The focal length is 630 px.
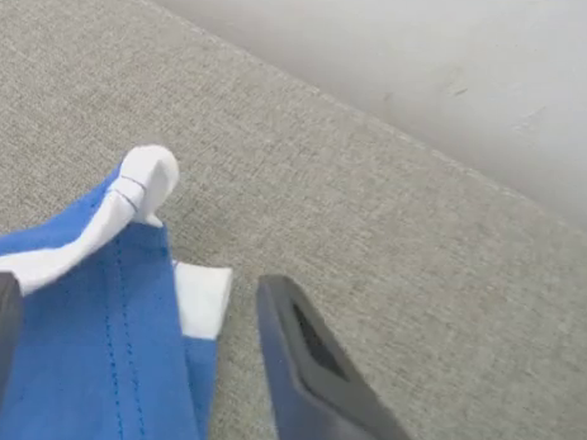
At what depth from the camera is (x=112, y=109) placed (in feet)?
0.69

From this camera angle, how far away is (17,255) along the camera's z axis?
149 mm

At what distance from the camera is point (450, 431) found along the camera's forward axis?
18.5 cm

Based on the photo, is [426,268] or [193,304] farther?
[426,268]

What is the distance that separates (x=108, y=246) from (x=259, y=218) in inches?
2.06

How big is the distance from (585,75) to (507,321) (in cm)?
14.4

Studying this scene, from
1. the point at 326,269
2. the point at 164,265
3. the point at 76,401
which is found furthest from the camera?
the point at 326,269

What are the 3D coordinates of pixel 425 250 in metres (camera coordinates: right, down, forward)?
(0.040, 0.010, 0.214)

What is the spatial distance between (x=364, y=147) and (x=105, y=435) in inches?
5.32

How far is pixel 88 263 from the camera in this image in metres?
0.17

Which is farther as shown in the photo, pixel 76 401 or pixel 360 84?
pixel 360 84

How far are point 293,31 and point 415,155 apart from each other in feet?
0.48

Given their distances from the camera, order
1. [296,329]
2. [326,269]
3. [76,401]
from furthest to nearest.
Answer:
[326,269] → [76,401] → [296,329]

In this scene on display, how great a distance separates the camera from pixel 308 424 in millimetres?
86

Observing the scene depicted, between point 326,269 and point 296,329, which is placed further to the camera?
point 326,269

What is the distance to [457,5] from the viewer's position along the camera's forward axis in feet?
0.98

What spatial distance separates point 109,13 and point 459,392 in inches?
6.99

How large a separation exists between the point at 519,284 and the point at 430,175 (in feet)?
0.15

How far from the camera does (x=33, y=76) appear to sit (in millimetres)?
207

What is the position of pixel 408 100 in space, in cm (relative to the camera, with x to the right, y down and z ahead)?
(5.8, -6.3, 35.5)

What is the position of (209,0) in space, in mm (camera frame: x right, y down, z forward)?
(-47, -126, 356)

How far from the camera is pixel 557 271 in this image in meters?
0.22

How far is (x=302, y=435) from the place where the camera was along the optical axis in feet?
0.29
